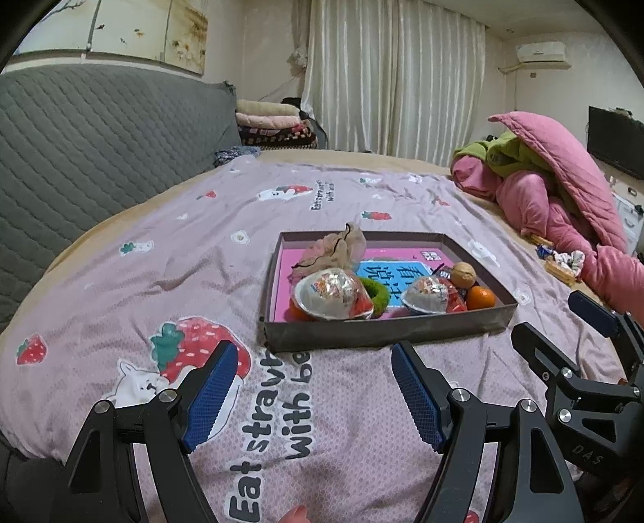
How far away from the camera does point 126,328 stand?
8.46 inches

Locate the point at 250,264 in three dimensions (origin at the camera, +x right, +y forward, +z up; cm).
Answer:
(-10.8, 37.2, -0.4)

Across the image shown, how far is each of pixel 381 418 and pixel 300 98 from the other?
2913 millimetres

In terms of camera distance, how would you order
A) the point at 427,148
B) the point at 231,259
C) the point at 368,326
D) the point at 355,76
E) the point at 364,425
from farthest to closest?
the point at 427,148 > the point at 355,76 > the point at 231,259 > the point at 368,326 > the point at 364,425

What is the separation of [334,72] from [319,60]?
0.215 meters

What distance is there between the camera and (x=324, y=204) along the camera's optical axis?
2.042 feet

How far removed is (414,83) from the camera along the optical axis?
86.63 inches

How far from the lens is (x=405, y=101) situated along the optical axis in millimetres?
2328

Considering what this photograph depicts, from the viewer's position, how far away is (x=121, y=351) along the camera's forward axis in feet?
0.625

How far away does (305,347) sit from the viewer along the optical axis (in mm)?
231

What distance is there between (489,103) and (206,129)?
3.230m

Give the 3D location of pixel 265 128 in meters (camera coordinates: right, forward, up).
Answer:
(-0.429, 1.740, 1.041)

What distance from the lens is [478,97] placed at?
7.218ft

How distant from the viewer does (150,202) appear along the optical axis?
66.8cm

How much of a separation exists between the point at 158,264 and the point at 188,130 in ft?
3.214

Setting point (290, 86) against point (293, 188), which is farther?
point (290, 86)

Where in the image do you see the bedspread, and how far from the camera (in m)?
(165, 258), 0.365 m

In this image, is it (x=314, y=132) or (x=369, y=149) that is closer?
(x=314, y=132)
